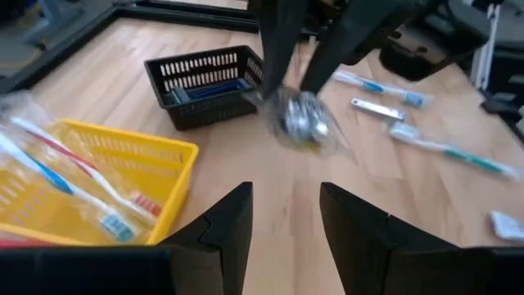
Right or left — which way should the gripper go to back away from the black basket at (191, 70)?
right
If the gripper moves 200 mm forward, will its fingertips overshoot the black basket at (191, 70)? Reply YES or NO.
NO
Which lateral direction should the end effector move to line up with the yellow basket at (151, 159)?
left
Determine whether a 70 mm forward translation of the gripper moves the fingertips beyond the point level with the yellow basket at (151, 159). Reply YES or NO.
NO
